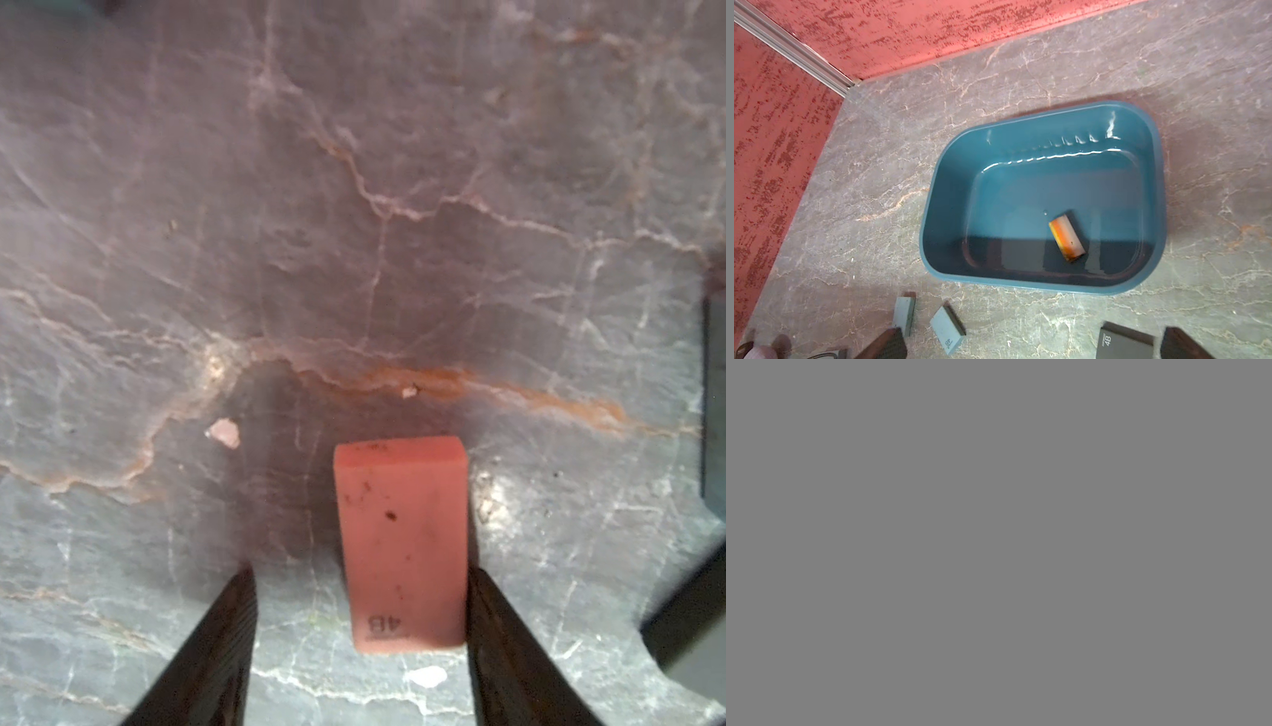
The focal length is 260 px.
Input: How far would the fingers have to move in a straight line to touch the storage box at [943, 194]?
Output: Looks like 252 mm.
